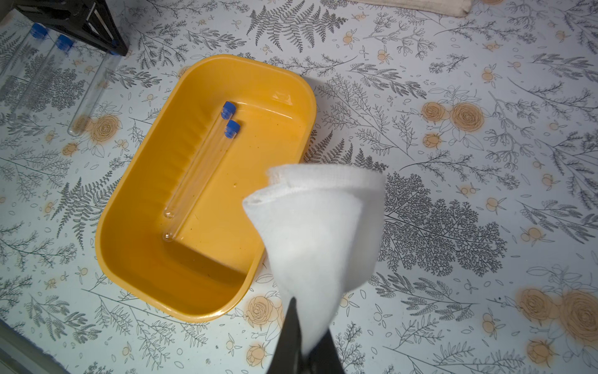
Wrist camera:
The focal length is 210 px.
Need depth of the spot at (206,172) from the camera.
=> 27.5cm
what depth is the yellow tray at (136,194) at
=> 22.4cm
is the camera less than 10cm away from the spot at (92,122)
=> nope
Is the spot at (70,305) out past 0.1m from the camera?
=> yep
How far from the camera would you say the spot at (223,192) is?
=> 26.7cm
